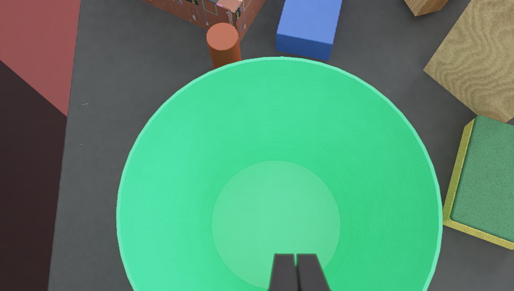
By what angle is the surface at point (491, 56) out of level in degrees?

90°

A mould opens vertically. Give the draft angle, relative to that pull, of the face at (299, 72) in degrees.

13°

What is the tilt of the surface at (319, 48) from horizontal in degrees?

90°

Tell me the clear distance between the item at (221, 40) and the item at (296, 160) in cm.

4.9 cm

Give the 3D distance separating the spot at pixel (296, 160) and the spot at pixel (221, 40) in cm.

12.4 cm

